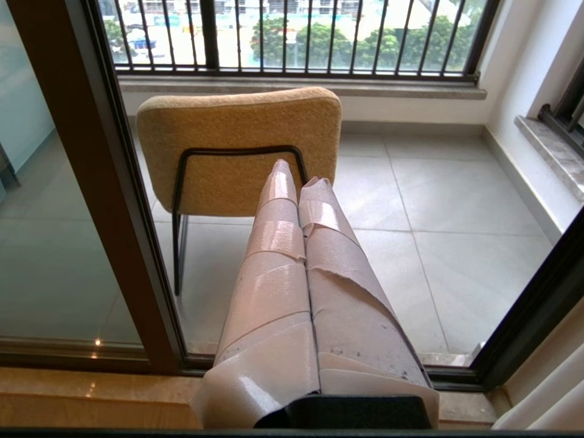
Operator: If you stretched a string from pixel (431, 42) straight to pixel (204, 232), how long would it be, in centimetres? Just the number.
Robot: 157.7
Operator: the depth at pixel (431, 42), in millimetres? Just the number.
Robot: 2190
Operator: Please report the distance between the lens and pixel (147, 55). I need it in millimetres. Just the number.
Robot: 2290
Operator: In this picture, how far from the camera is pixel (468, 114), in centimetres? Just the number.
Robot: 234.9
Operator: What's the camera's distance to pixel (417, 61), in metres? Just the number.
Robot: 2.267
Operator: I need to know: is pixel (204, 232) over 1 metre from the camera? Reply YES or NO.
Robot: YES
